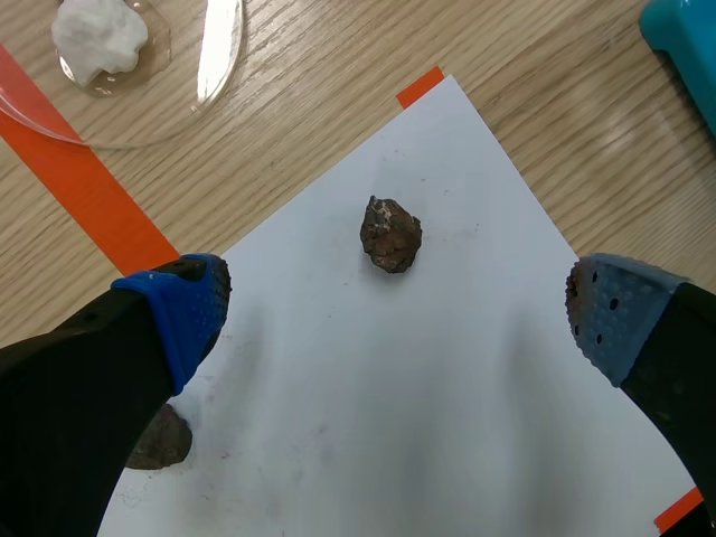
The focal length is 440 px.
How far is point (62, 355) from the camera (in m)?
0.064
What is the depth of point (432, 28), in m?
0.156
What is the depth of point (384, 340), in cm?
16.5
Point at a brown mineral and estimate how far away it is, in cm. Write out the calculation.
Position in the image: (391, 234)
Opposite edges: (375, 264), (402, 207)
Apparent size = sqrt((402 - 375)^2 + (264 - 207)^2) = 63 px
Physical size: about 2.1 cm
Distance from the camera = focal length * physical size / apparent size = 440 * 2.1 / 63 = 14.7 cm
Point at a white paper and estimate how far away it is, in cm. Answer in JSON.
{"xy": [448, 392], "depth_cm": 17.0}
